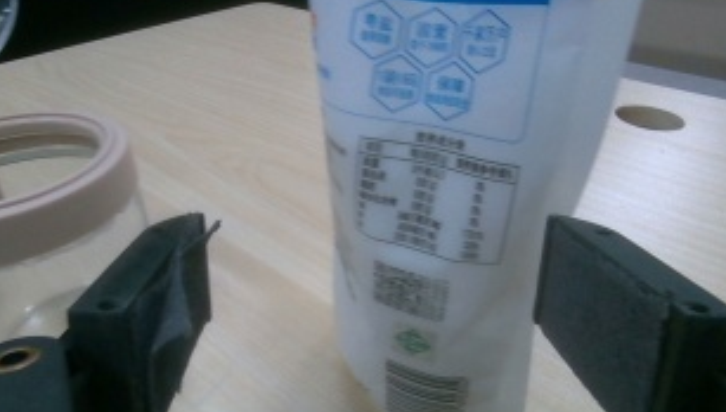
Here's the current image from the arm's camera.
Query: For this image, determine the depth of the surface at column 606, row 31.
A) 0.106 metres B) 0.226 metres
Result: A)
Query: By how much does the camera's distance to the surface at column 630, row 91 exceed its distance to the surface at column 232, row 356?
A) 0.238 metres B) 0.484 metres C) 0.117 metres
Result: A)
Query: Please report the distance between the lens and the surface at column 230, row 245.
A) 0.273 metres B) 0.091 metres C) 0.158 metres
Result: A)
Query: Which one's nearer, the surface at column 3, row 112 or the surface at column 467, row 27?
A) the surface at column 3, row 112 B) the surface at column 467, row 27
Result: B)
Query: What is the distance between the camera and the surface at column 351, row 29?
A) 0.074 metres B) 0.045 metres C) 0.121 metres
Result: C)
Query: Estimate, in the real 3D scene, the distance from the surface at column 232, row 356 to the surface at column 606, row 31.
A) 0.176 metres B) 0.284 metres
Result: A)
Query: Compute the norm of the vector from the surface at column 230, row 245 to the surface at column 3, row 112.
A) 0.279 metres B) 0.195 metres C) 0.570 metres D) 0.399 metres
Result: A)
